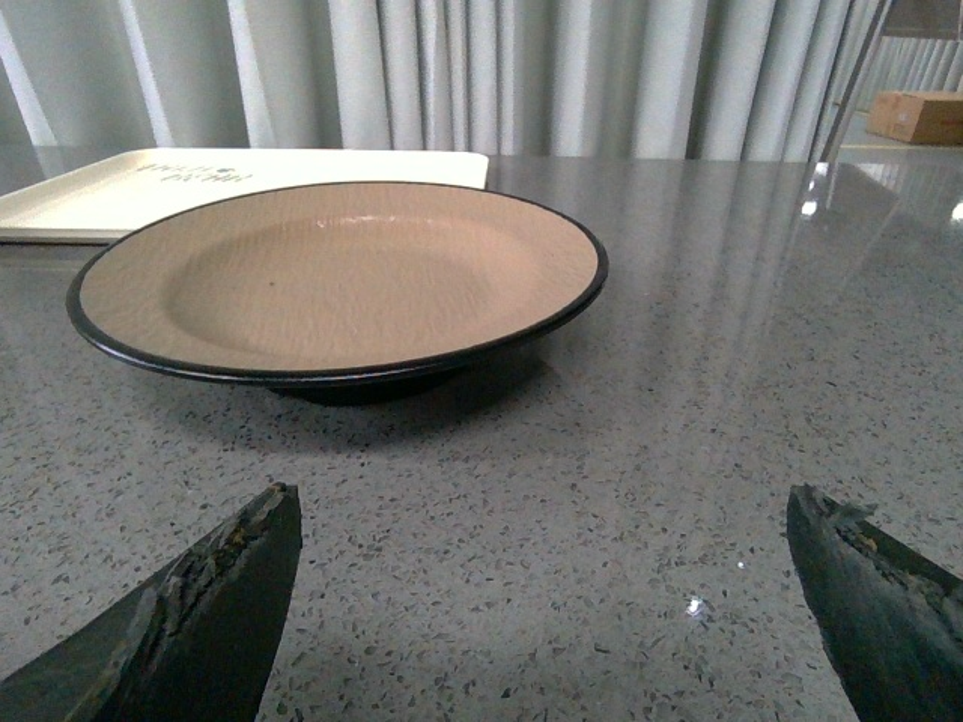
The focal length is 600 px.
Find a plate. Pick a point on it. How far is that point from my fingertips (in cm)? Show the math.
Where the fingertips would meet: at (529, 502), depth ≈ 10.0 cm
Plate: at (339, 277), depth ≈ 31.4 cm
Forward = object depth - fingertip depth = 31.4 - 10.0 = 21.4 cm
Right of the fingertips ≈ -8.3 cm
Down from the fingertips ≈ -7.0 cm
Distance = √(forward² + right² + down²) = √(21.4² + (-8.3)² + (-7.0)²) = 24.0 cm
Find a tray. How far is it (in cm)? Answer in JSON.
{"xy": [91, 187], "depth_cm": 54.3}
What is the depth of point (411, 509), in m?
0.20
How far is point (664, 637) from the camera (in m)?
0.15
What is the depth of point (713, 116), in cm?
67.9
